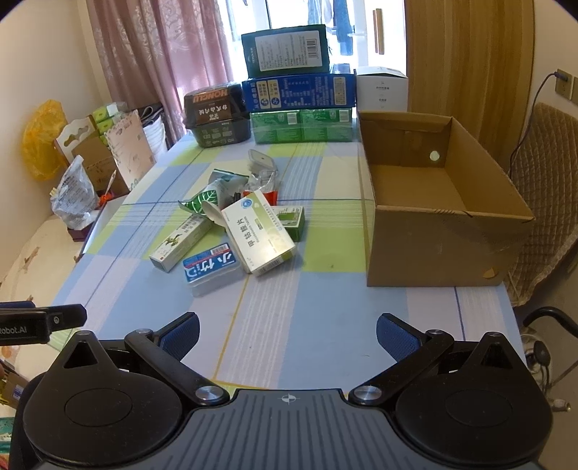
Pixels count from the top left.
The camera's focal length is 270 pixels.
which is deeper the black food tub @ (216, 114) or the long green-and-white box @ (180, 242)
The black food tub.
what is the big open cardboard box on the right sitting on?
the striped tablecloth
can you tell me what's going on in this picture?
a gripper's dark fingers with blue tips are in front of a table with a striped cloth, a pile of small boxes and packets, a big open cardboard box and more boxes stacked at the back by a window.
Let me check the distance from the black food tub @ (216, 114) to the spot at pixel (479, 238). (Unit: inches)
26.1 in.
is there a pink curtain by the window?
yes, there's a pink curtain hanging on the left side of the window.
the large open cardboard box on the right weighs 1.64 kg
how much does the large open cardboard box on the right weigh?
1.64 kg
